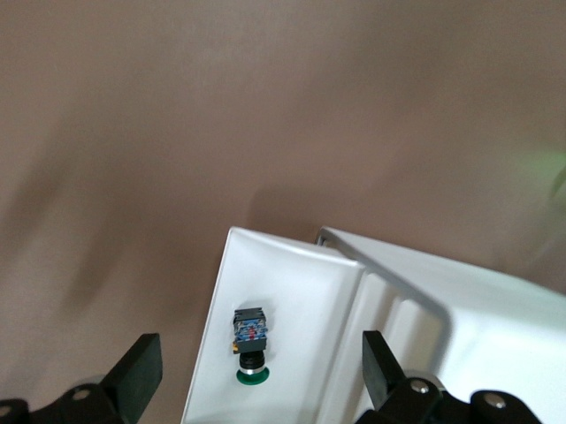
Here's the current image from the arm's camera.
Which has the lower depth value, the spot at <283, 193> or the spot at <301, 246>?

the spot at <301, 246>

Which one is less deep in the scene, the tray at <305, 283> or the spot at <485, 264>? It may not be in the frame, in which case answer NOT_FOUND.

the tray at <305, 283>

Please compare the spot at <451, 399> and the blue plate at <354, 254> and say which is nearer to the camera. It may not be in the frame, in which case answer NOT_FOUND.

NOT_FOUND

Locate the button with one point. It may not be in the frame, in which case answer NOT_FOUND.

<251, 341>

